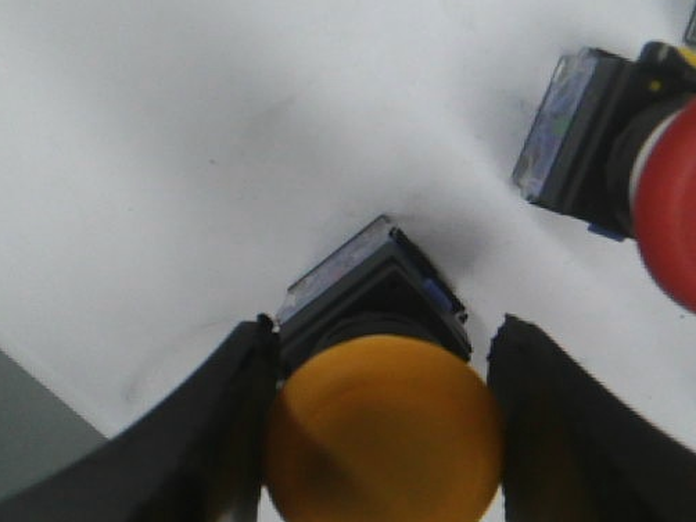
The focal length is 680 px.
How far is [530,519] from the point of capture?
0.340 ft

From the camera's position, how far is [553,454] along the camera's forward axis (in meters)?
0.094

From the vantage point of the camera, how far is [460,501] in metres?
0.110

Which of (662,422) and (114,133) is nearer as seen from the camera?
(114,133)

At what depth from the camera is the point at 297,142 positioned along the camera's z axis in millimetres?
167

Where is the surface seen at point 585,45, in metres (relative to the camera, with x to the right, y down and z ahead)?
(0.058, -0.052, 0.160)

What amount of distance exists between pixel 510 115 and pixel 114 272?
10.7cm

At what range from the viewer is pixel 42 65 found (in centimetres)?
16.1

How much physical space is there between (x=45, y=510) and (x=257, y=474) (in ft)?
0.160

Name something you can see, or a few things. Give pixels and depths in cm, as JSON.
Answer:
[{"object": "white worktop", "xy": [219, 121], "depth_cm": 16.5}, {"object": "yellow button", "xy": [384, 446], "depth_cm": 10.7}]

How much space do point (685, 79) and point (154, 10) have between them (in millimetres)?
116

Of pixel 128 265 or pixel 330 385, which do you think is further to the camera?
pixel 128 265

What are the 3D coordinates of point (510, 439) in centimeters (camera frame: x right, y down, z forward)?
(2.7, 3.0, 11.5)

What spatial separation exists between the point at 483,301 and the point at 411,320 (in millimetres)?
41

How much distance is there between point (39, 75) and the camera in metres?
0.161

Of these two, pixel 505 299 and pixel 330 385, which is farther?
pixel 505 299

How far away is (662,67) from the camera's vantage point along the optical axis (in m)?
0.123

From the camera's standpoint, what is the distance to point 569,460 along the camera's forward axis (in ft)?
0.288
